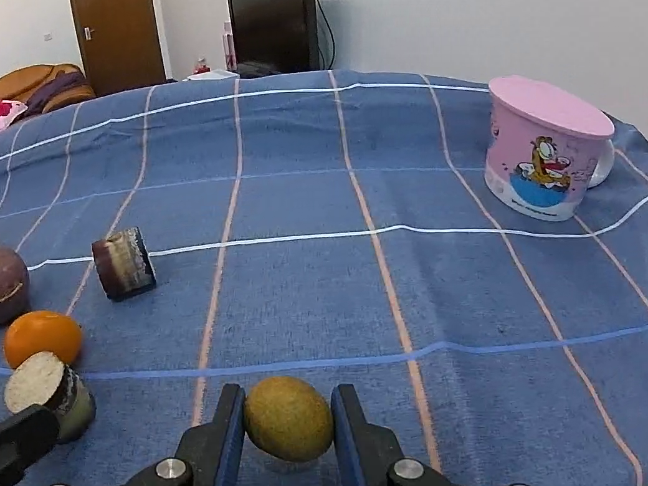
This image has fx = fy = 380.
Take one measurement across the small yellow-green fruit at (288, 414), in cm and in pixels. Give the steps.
Actual size ≈ 2.6 cm
Edges: (288, 376), (288, 462)
Apparent size = 462 - 376 = 86 px
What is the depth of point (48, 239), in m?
0.25
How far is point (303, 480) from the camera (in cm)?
12.3
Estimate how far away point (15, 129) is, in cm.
33.7
